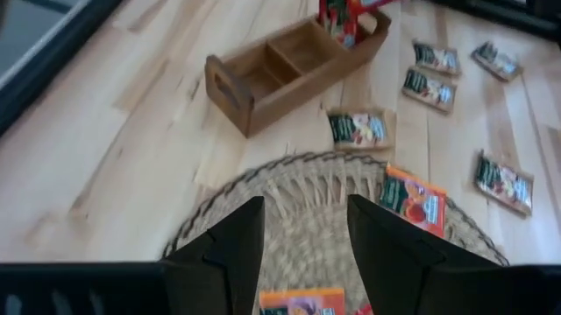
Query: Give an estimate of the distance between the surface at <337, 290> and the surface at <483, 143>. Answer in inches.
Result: Roughly 11.7 in.
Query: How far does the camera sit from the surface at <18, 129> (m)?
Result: 0.282 m, roughly.
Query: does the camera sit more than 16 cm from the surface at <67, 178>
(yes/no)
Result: Yes.
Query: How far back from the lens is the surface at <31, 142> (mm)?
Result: Roughly 278 mm.
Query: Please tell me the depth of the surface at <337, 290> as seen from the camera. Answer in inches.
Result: Around 10.1 in.
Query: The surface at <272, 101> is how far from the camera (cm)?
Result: I'd say 29.2 cm.
